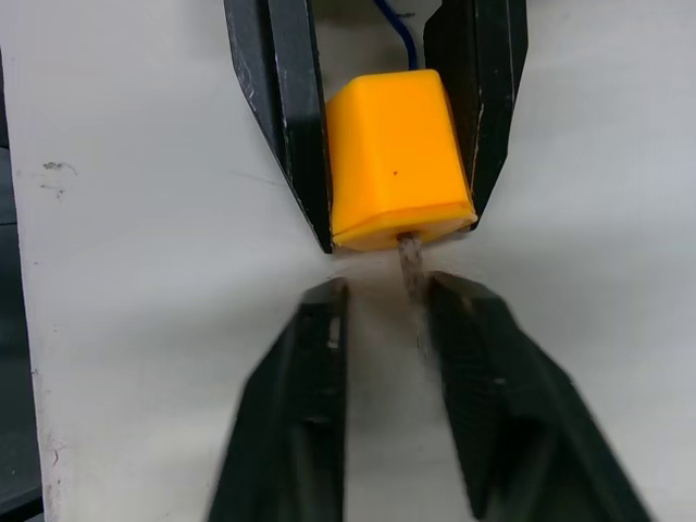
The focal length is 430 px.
Q: Estimate how far from the lens pixel column 82, row 224 is. Give it in meters. Leave out the unit.
A: 0.100
Q: Estimate how far from the lens pixel column 186, row 160 is. Give it in meters. Leave out the unit.
A: 0.103
Q: Estimate how far from the lens pixel column 129, row 263 is. Give it in meters. Leave out the unit.
A: 0.099
Q: Estimate how far from the lens pixel column 136, row 288 is. Give it in meters. Leave out the unit.
A: 0.098
Q: Estimate how far from the lens pixel column 238, row 283 is. Give it in meters. Leave out the unit.
A: 0.100
Q: Estimate how far from the lens pixel column 464, row 143 is. Give it in meters. Leave out the unit.
A: 0.089
Q: Estimate the real-world distance between pixel column 186, row 160 and pixel column 136, row 288. Give it in meters. Leave out the unit.
A: 0.033
Q: How much distance separates the camera from pixel column 199, row 166? Give it in meters. Leave out the unit.
A: 0.103
